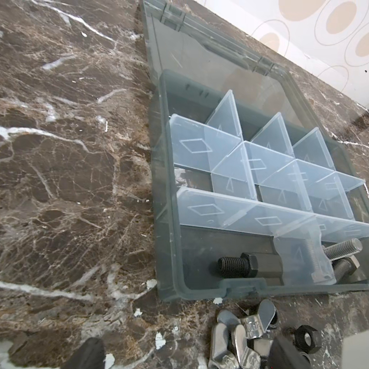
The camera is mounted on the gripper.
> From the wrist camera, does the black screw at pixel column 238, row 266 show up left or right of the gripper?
right
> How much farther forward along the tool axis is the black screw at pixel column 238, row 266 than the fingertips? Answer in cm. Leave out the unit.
11.4
